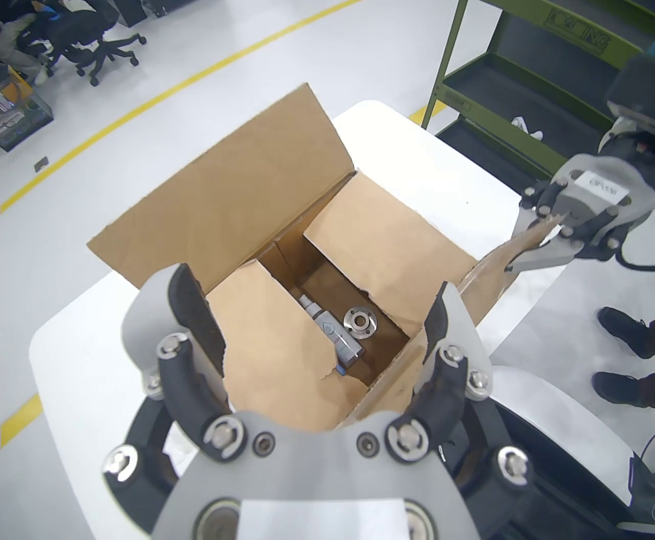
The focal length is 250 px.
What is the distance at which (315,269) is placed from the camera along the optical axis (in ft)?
1.481

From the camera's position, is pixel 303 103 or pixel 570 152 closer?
pixel 303 103

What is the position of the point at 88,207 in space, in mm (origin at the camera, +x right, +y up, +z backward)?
(-1374, 390, -1383)

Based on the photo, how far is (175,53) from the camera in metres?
1.986

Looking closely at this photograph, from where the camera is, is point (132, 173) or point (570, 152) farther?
point (132, 173)

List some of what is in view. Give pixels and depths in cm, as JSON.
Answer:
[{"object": "small metal disc", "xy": [361, 321], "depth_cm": 40.4}]

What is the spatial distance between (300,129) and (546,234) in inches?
10.87

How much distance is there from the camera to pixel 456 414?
0.070m

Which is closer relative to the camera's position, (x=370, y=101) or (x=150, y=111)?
(x=370, y=101)

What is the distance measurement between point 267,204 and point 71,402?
521 mm

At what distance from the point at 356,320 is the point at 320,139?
274 millimetres

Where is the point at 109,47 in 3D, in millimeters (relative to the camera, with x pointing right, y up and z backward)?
(-1811, 1949, -1872)

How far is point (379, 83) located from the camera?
161.1 centimetres

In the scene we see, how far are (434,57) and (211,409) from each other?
247.8 centimetres

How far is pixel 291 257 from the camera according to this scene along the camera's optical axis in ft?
1.215

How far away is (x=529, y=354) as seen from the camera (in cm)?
92.9

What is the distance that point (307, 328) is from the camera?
266 millimetres

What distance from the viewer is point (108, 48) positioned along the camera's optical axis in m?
1.872
